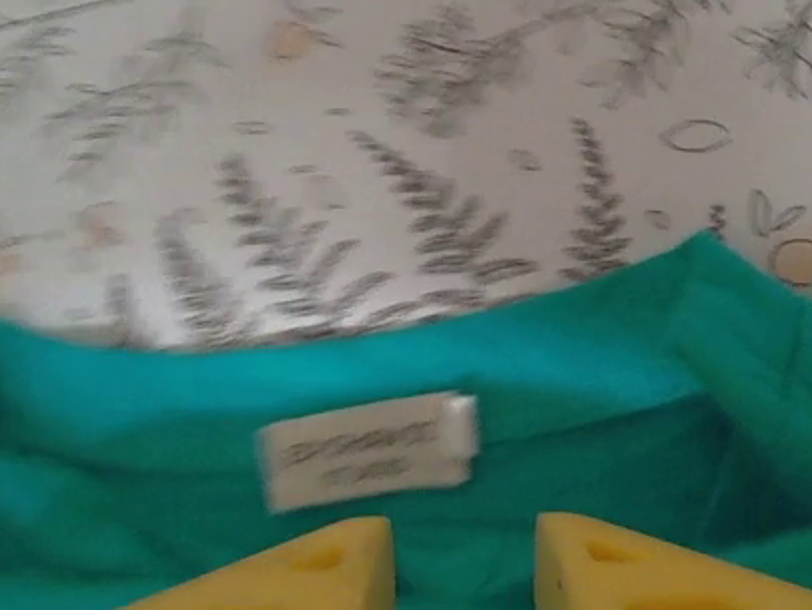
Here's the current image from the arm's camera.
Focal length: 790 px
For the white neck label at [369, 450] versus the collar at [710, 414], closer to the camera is the collar.
